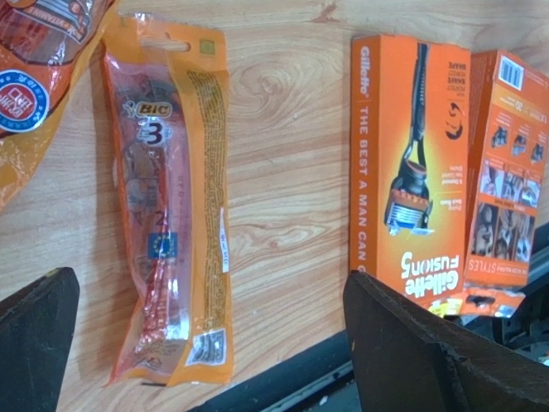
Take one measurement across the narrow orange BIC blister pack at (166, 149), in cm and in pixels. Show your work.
Physical size ~ 17.9 cm
Endpoints: (165, 21), (170, 385)
Size in the image = sqrt((170 - 165)**2 + (385 - 21)**2) = 364 px
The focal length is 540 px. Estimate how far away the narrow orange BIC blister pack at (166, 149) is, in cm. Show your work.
Distance from the camera = focal length * physical size / size in the image = 540 * 17.9 / 364 = 26.6 cm
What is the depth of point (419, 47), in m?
0.346
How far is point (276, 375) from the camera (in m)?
0.341
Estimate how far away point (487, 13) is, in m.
0.427
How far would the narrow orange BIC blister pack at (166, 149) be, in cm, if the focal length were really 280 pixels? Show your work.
Distance from the camera = focal length * physical size / size in the image = 280 * 17.9 / 364 = 13.8 cm
